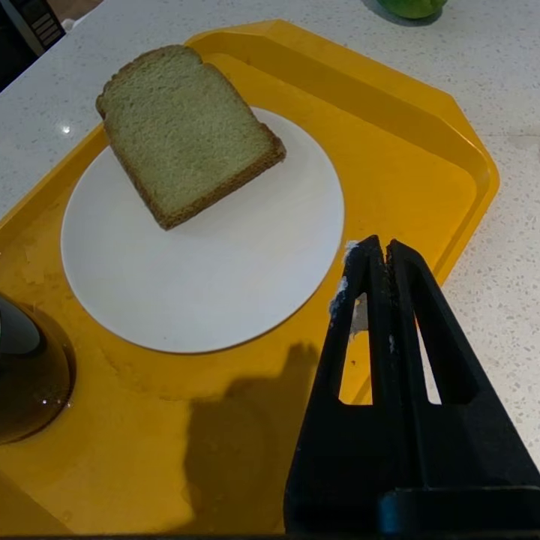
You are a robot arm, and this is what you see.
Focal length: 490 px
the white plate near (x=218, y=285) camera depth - 34 cm.
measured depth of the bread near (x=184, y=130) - 36 cm.
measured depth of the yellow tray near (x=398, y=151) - 39 cm.
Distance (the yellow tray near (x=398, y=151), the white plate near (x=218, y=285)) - 18 cm.
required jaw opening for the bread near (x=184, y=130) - 10 cm.
